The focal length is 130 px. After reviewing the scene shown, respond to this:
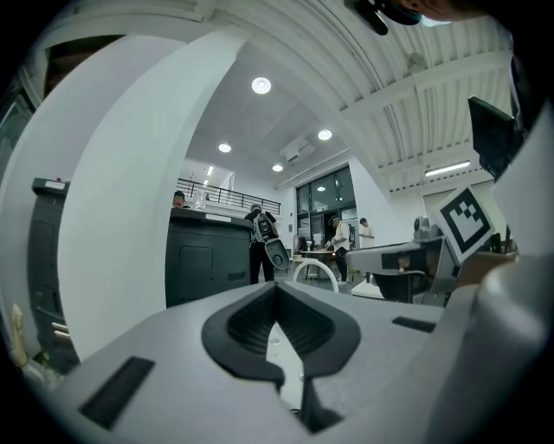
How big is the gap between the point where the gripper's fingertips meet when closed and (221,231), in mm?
634

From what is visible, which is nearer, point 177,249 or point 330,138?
point 177,249

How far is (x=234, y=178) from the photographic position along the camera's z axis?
6.594 m

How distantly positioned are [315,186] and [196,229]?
686.5cm

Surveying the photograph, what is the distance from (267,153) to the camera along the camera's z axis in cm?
595.0

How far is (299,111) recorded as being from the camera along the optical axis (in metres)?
3.804

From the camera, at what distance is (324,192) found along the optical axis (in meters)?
6.213

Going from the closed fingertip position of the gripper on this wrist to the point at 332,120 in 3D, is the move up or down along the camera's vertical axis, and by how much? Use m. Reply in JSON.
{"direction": "up", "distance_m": 1.270}

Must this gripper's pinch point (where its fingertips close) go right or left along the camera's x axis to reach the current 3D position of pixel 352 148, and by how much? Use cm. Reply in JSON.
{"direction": "right", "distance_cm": 119.8}

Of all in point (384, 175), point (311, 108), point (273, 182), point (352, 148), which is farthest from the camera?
point (273, 182)

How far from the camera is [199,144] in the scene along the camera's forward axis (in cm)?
493.5

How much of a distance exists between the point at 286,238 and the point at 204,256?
6982 millimetres

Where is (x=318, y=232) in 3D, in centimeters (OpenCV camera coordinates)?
(204.9, 59.8, 613.7)

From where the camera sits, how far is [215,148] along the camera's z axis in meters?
5.283

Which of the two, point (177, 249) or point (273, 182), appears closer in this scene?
point (177, 249)

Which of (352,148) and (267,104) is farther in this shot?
(267,104)

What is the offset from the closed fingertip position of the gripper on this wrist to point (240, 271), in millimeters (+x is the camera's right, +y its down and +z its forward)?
(-213, 244, 603)

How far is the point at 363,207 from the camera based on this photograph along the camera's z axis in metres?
4.380

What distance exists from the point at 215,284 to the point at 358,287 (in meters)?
1.252

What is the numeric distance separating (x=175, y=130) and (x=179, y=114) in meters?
0.057

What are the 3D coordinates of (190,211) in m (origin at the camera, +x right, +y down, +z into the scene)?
(-0.379, -0.042, 0.525)

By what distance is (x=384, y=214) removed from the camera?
377.2cm

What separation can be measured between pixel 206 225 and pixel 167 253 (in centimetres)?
23.1

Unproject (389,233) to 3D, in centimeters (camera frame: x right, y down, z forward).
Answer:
(381.6, 44.2, 354.7)

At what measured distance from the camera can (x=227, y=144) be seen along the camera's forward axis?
4.932m

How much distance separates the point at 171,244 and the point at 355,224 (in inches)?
219.56

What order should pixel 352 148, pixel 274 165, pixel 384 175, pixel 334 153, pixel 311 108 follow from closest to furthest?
pixel 311 108
pixel 352 148
pixel 384 175
pixel 334 153
pixel 274 165
